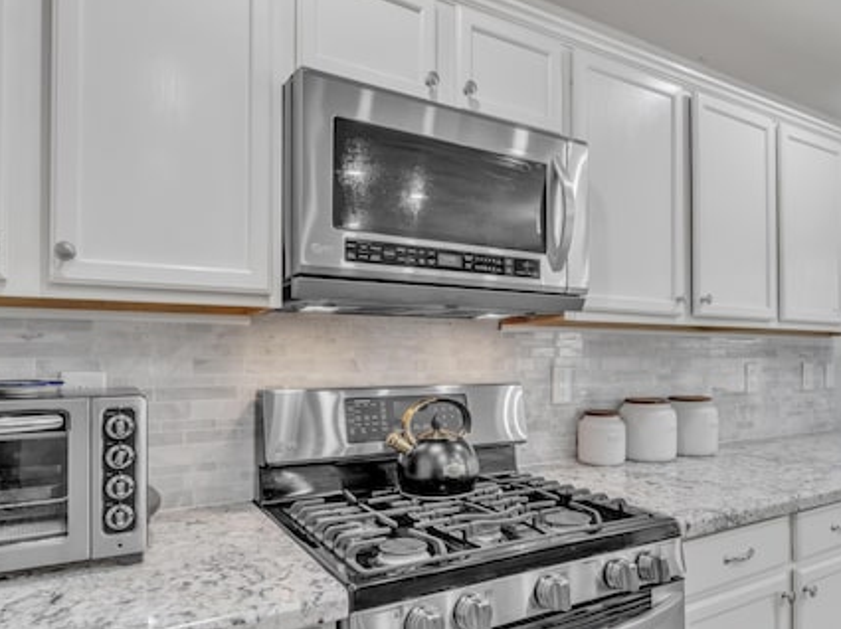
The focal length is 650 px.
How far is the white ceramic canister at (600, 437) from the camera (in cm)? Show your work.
Edges: (600, 409), (600, 466)
Real span ≈ 19.7 cm
Apparent span = 466 − 409 = 57 px
Depth = focal length × real span / apparent span = 650 × 19.7 / 57 = 224.6 cm
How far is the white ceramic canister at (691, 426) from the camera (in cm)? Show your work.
Edges: (694, 395), (694, 457)
Real span ≈ 23.4 cm
Apparent span = 457 − 395 = 62 px
Depth = focal length × real span / apparent span = 650 × 23.4 / 62 = 245.3 cm
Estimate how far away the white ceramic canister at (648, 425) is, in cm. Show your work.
Edges: (648, 396), (648, 462)
Real span ≈ 23.4 cm
Apparent span = 462 − 396 = 66 px
Depth = focal length × real span / apparent span = 650 × 23.4 / 66 = 230.5 cm
